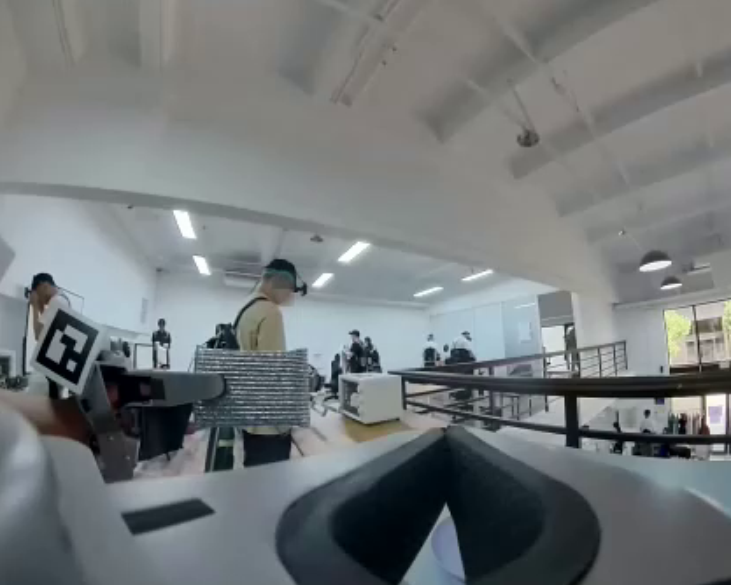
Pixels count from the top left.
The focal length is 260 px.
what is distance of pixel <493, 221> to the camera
Looks like 310.1 centimeters.

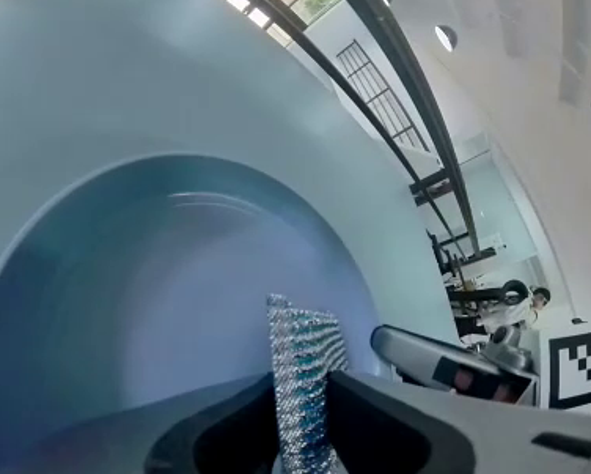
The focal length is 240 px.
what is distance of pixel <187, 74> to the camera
Looks like 20.2 centimeters.

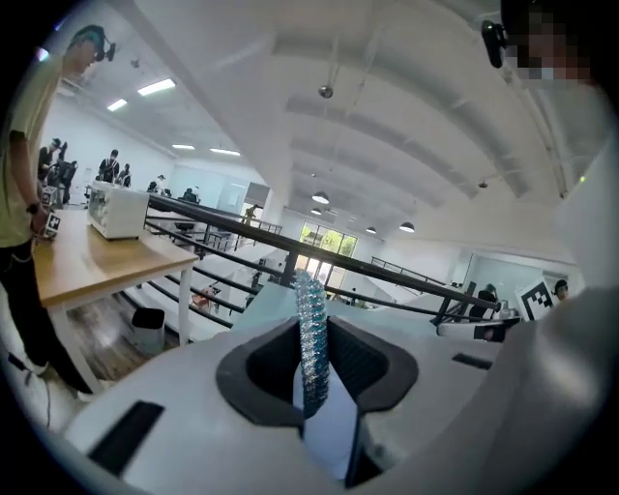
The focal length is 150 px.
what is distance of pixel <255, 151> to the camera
Looks like 268.2 centimeters.

